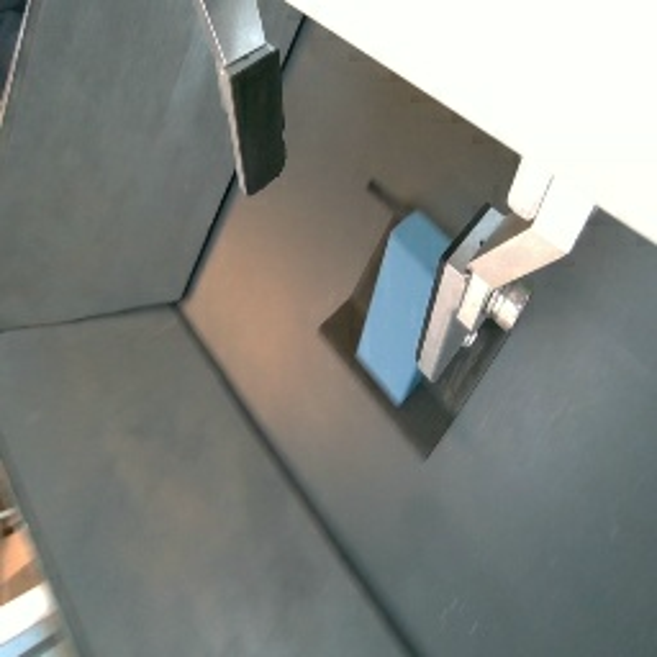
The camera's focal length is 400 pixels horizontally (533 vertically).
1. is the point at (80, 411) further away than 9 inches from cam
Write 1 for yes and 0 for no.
1
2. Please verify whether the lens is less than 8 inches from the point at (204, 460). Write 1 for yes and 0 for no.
0
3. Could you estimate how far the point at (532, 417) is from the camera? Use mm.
~302 millimeters
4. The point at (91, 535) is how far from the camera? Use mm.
~371 millimeters
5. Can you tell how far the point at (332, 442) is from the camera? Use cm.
~38.5 centimeters
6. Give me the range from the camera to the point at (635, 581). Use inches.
~10.8 inches
